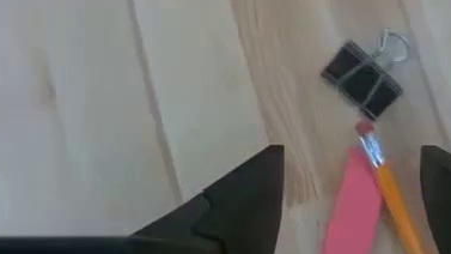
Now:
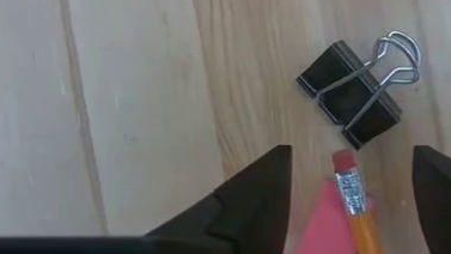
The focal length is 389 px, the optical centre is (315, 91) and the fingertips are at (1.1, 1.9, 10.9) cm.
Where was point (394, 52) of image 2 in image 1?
[391, 45]
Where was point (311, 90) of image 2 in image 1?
[333, 80]
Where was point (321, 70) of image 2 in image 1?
[338, 64]
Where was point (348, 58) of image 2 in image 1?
[357, 53]
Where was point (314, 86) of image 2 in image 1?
[334, 77]
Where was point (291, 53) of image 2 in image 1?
[313, 55]
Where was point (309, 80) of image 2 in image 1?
[330, 73]
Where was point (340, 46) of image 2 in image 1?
[350, 45]
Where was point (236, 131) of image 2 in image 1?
[278, 118]
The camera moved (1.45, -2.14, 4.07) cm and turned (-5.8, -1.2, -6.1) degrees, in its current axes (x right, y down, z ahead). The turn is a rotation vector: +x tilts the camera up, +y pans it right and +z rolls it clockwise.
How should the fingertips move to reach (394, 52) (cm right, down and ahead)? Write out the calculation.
Same point in image 1: (391, 45)
Lens distortion: small
Corrected for the turn = (391, 45) rotated by (5.8, 1.2, 6.1) degrees = (407, 13)
Parallax in y = 13 − 52 = -39 px
Pixels from centre = 13 − 91 = -78 px
Depth = (focal length × move down − pixels from centre × move ahead) ÷ parallax = (389 × (-2.14) − (-78) × 4.07) ÷ (-39) = (-832.46 − (-317.46)) ÷ (-39) = -515 ÷ (-39) = 13.2 cm
Right of the camera = (x − centre x) × depth ÷ focal length = (394 − 315) × 13.2 ÷ 389 = 2.7 cm
Down from the camera = (y − centre y) × depth ÷ focal length = (52 − 91) × 13.2 ÷ 389 = -1.3 cm
From the fingertips = (right, down, depth) − fingertips = (2.7, -1.3, 13.2) − (1.1, 1.9, 10.9) = (1.6, -3.2, 2.3) cm
Between the fingers? no
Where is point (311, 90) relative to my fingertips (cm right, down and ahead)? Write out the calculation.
Same point in image 1: (333, 80)
Lens distortion: small
Corrected for the turn = (333, 80) rotated by (5.8, 1.2, 6.1) degrees = (345, 43)
Parallax in y = 43 − 90 = -47 px
Pixels from centre = 43 − 91 = -48 px
Depth = (focal length × move down − pixels from centre × move ahead) ÷ parallax = (389 × (-2.14) − (-48) × 4.07) ÷ (-47) = (-832.46 − (-195.36)) ÷ (-47) = -637.1 ÷ (-47) = 13.6 cm
Right of the camera = (x − centre x) × depth ÷ focal length = (311 − 315) × 13.6 ÷ 389 = -0.1 cm
Down from the camera = (y − centre y) × depth ÷ focal length = (90 − 91) × 13.6 ÷ 389 = 0.0 cm
From the fingertips = (right, down, depth) − fingertips = (-0.1, 0.0, 13.6) − (1.1, 1.9, 10.9) = (-1.2, -1.9, 2.7) cm
Between the fingers? no
